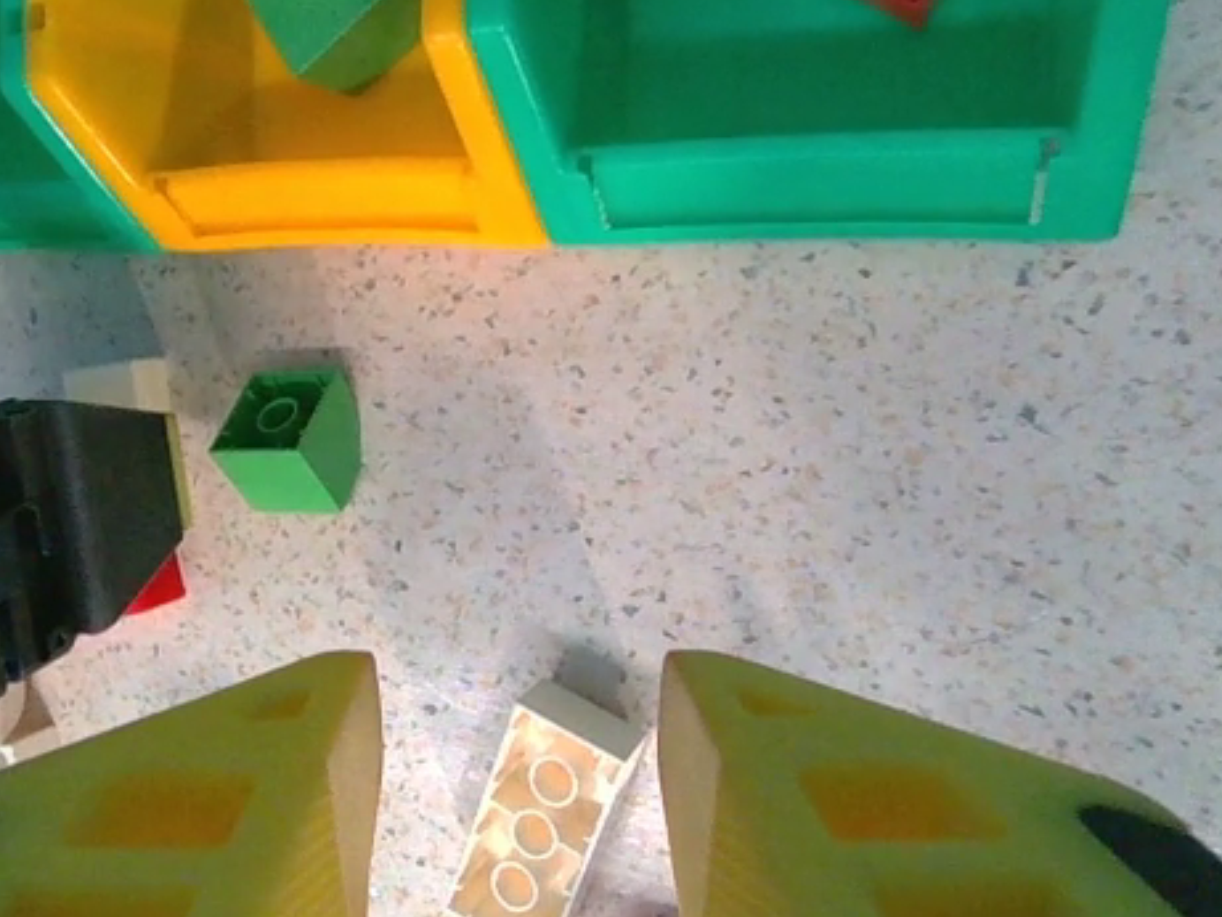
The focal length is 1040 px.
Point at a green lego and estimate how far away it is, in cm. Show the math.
Position in the image: (290, 446)
Endpoints: (216, 441), (359, 441)
Size in pixels = 359 - 216 = 143 px
True size ~ 4.1 cm
Depth = focal length * true size / size in pixels = 1040 * 4.1 / 143 = 29.8 cm
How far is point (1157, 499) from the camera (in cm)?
22.6
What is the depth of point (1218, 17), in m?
0.220
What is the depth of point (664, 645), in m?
0.273
